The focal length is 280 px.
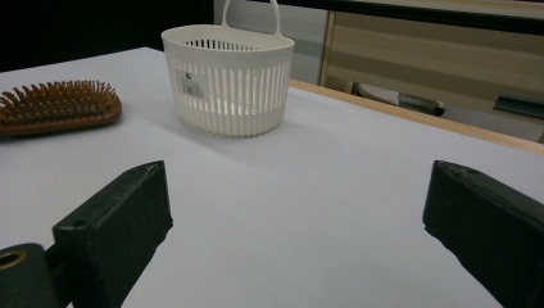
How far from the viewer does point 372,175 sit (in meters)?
0.28

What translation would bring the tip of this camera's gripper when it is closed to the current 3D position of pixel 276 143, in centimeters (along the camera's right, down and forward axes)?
(-0.3, -1.9, 21.2)

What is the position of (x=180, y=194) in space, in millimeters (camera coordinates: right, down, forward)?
(-79, 35, 243)

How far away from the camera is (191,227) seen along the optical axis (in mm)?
212

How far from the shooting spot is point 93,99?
0.34 meters

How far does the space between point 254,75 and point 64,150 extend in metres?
0.21

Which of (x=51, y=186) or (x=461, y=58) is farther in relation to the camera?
(x=461, y=58)

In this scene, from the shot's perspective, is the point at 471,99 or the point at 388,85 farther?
the point at 388,85

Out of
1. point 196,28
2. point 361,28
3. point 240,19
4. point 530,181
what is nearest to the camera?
point 530,181

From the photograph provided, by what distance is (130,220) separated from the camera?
0.07 meters

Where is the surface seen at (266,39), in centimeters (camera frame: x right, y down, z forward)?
(-0.6, -14.6, 35.5)

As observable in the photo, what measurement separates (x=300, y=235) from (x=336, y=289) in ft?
0.15

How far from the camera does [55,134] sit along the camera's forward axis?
0.32 metres

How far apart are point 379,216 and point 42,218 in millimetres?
265

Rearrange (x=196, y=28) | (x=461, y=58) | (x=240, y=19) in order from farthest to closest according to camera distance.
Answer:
(x=240, y=19) → (x=461, y=58) → (x=196, y=28)

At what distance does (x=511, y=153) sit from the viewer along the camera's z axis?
331 millimetres

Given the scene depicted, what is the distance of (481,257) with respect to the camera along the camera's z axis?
7.0 centimetres

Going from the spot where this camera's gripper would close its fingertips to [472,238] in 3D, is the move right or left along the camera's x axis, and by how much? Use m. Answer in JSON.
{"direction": "right", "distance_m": 0.043}

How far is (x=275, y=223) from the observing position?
22.0 centimetres

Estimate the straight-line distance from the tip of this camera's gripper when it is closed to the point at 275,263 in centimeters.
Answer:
10.4

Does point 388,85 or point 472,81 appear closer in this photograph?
point 472,81

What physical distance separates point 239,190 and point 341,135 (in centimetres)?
16.2

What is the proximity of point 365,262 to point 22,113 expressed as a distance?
376 mm

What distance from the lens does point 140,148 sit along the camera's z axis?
300 millimetres

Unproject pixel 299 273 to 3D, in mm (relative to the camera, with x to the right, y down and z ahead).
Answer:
(19, 80, 184)

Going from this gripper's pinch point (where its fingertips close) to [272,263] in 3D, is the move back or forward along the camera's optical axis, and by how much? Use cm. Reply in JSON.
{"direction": "forward", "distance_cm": 7.7}

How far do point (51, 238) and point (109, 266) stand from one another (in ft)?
0.60
